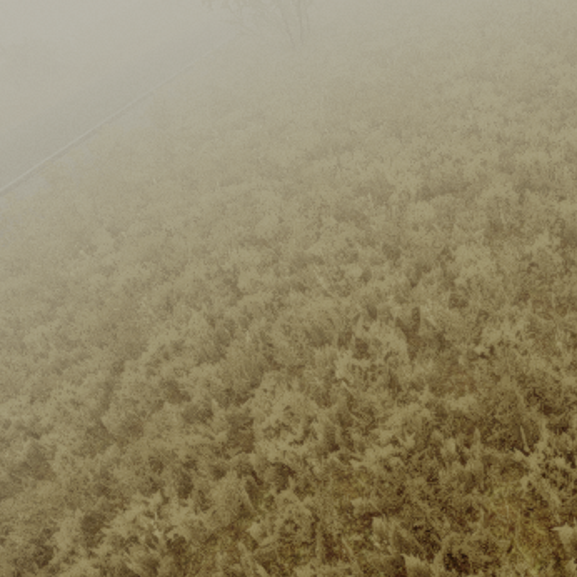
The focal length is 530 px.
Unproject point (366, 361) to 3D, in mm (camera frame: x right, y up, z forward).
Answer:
(864, -744, 5864)

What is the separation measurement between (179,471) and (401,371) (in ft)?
8.11

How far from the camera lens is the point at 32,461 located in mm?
7278

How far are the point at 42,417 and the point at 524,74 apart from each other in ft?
31.4

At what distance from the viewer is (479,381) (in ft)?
16.8

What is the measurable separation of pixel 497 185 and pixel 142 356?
5.17m

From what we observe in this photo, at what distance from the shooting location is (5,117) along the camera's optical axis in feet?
90.5

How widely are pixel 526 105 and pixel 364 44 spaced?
839 cm

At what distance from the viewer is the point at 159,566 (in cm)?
550

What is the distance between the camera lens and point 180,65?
23.5m

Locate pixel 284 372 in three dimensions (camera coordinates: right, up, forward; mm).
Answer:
(-2, -940, 6600)

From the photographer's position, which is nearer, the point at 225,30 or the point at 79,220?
the point at 79,220

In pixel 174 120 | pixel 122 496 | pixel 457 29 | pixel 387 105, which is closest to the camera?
pixel 122 496

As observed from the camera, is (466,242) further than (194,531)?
Yes

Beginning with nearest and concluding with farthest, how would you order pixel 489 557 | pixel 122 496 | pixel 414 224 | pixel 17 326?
pixel 489 557, pixel 122 496, pixel 414 224, pixel 17 326

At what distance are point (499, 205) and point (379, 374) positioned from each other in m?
2.84

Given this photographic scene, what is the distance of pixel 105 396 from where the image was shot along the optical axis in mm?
7581

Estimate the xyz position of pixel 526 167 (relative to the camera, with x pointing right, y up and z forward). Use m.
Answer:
(3.48, 1.77, 7.23)

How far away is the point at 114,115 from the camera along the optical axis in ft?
65.5

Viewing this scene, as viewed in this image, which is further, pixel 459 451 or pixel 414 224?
pixel 414 224

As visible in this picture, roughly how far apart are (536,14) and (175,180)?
10.3m

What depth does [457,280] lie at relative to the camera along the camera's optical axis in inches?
237

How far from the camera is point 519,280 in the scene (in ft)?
19.6
